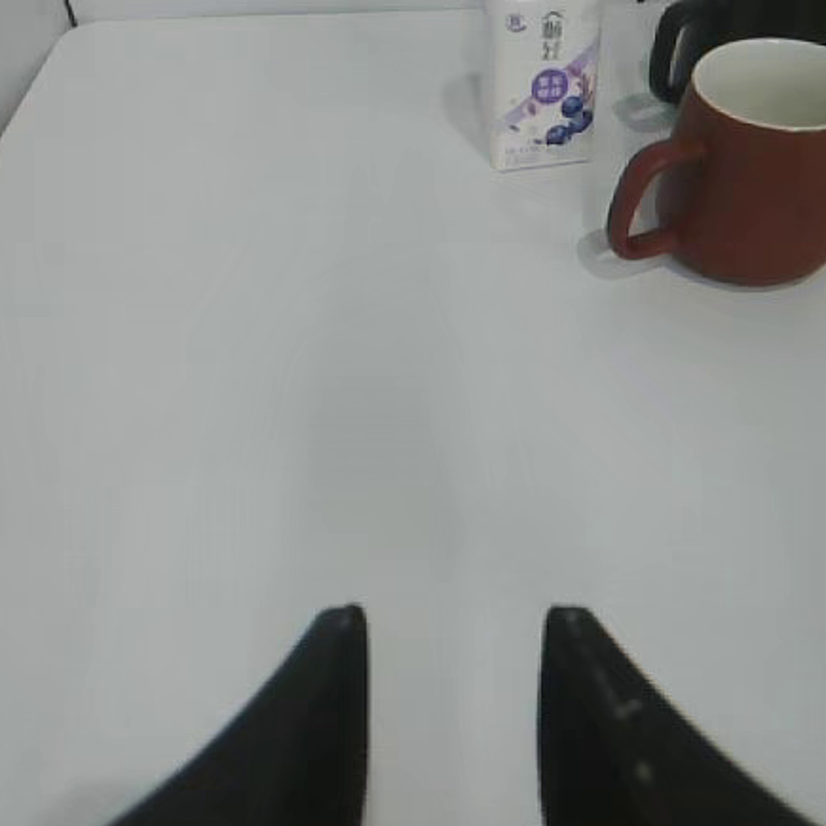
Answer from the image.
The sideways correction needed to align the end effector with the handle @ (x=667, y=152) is 9.7 centimetres to the right.
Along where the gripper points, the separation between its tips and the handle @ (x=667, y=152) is 31.8 centimetres.
